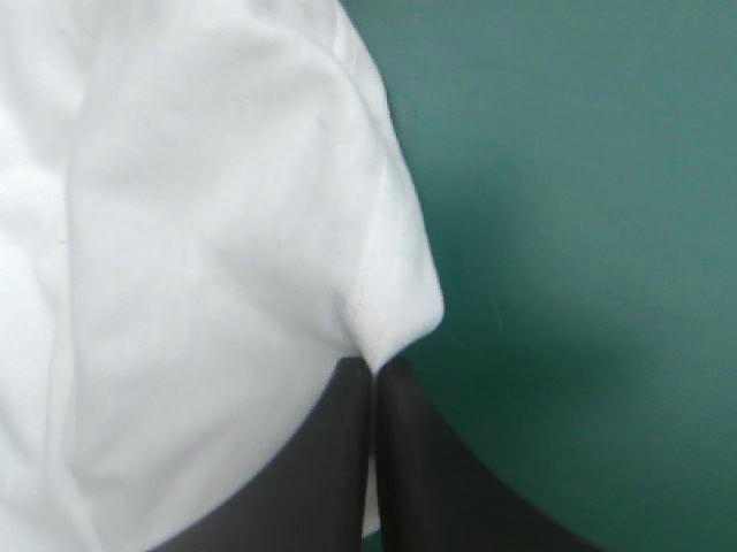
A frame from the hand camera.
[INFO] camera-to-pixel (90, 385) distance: 0.159 m
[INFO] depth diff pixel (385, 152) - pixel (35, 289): -0.028 m
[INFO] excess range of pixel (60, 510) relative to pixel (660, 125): 0.027 m
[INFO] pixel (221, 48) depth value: 0.145 m
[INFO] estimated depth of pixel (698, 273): 0.144 m
